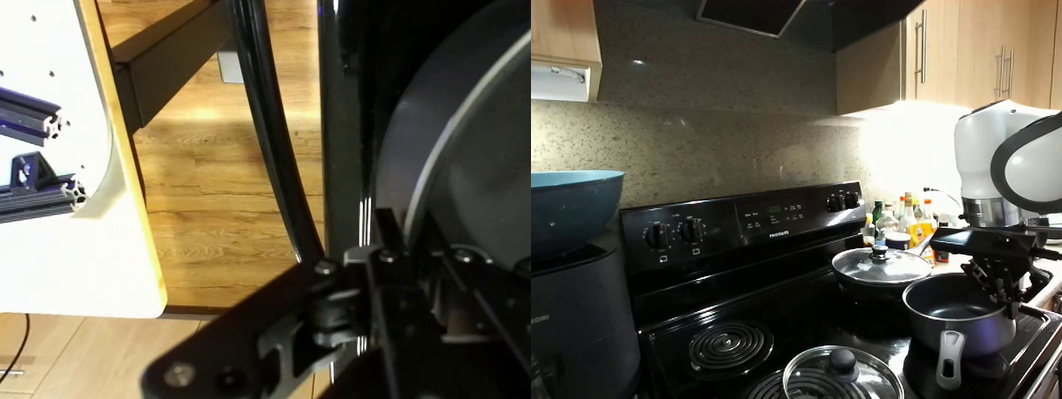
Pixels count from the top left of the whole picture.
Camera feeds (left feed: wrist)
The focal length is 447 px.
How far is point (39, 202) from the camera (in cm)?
37.7
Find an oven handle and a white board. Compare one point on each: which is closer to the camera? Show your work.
Oven handle: pixel (269, 105), depth ≈ 31.7 cm
White board: pixel (54, 265), depth ≈ 45.5 cm
Compare the depths: 31.7 < 45.5
Answer: oven handle
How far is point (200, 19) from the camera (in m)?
0.718
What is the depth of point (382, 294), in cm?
10.3
